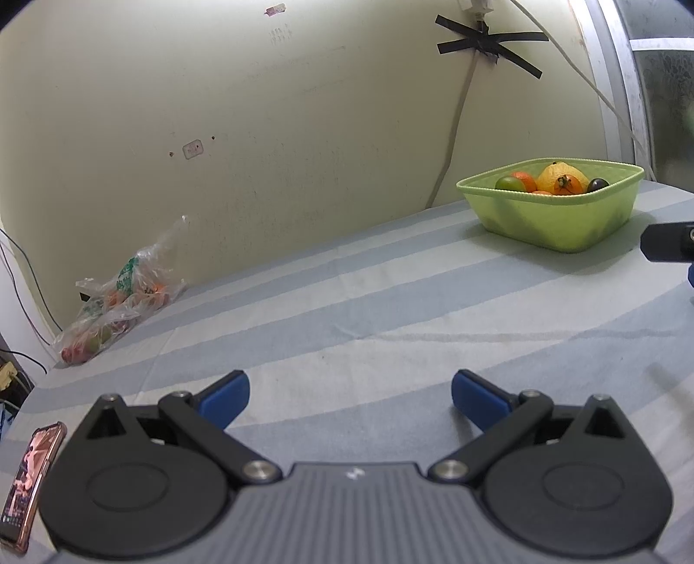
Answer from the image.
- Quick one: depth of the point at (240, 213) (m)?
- ~0.473 m
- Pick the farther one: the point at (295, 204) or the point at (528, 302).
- the point at (295, 204)
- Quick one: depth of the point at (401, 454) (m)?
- ~0.134 m
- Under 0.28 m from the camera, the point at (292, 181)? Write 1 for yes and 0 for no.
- 0
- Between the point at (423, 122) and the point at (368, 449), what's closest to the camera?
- the point at (368, 449)
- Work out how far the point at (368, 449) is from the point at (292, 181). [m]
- ~0.417 m
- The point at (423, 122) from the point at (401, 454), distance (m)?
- ~0.459 m
